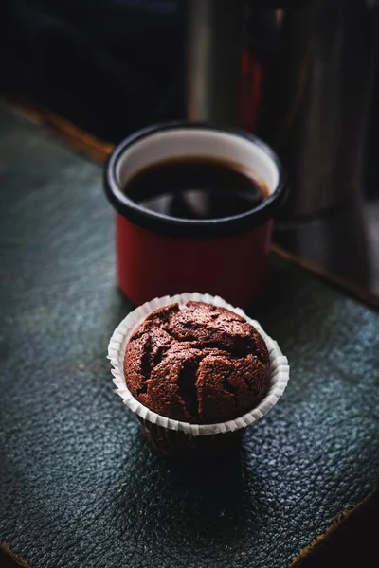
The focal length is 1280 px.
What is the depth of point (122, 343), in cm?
54.9
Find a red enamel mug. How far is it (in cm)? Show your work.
Position in the image: (192, 239)
Opposite edges: (185, 122), (198, 291)
Size in the image = sqrt((198 - 185)**2 + (291 - 122)**2) = 169 px
Real size ~ 7.9 cm
Distance from the camera = focal length * real size / size in the image = 1280 * 7.9 / 169 = 59.8 cm
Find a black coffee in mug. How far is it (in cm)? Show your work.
Position in the image: (197, 187)
Opposite edges: (125, 187), (267, 191)
Size in the image = sqrt((267 - 125)**2 + (191 - 187)**2) = 142 px
Real size ~ 7.0 cm
Distance from the camera = focal length * real size / size in the image = 1280 * 7.0 / 142 = 63.1 cm
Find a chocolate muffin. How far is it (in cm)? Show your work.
Position in the image: (196, 363)
Opposite edges: (126, 355), (268, 372)
Size in the image = sqrt((268 - 126)**2 + (372 - 355)**2) = 143 px
Real size ~ 5.9 cm
Distance from the camera = focal length * real size / size in the image = 1280 * 5.9 / 143 = 52.8 cm
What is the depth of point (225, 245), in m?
0.580
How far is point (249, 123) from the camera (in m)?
0.684
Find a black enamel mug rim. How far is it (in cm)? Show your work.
Position in the image: (189, 223)
Opposite edges: (104, 182), (280, 201)
Size in the image = sqrt((280 - 104)**2 + (201 - 182)**2) = 177 px
Real size ~ 8.0 cm
Distance from the camera = focal length * real size / size in the image = 1280 * 8.0 / 177 = 57.9 cm
